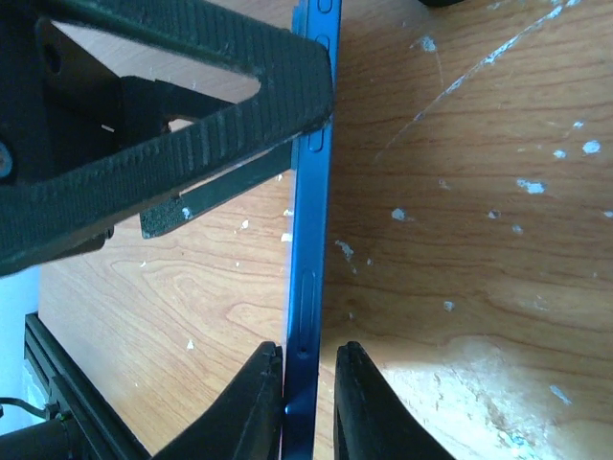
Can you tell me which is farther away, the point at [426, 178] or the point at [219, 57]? the point at [426, 178]
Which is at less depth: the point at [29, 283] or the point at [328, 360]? the point at [328, 360]
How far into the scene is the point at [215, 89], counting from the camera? 0.208 m
